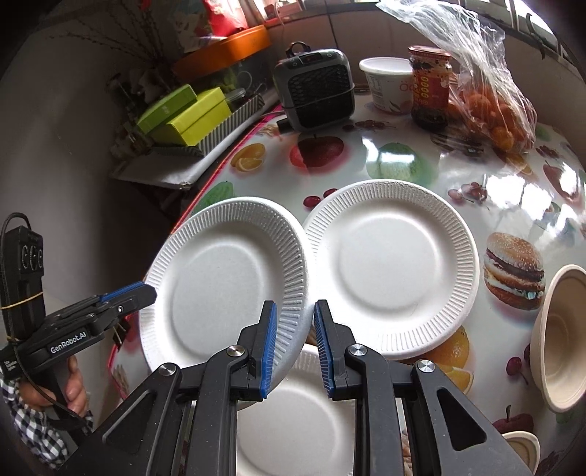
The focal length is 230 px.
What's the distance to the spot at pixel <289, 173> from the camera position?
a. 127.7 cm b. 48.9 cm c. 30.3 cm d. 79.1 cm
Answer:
c
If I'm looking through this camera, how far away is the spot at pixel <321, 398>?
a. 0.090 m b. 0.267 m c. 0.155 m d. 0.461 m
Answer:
c
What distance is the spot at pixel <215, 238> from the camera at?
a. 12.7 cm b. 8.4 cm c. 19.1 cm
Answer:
c
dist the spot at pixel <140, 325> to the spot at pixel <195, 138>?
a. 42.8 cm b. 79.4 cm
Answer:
a
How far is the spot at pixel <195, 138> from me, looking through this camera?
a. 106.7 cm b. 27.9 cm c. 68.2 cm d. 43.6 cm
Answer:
d
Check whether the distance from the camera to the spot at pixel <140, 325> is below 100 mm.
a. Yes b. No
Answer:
b
